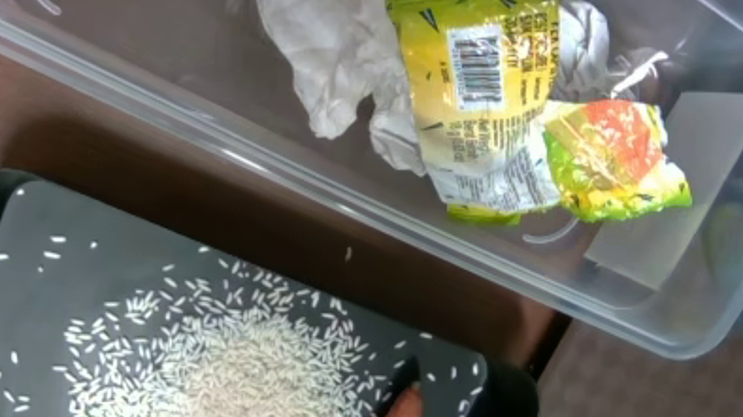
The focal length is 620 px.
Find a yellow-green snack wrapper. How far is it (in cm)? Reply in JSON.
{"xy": [474, 17], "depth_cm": 20.3}
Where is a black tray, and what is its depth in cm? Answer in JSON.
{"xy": [8, 208], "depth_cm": 26.6}
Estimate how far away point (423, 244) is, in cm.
21.7
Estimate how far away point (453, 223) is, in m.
0.301
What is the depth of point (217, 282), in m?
0.289
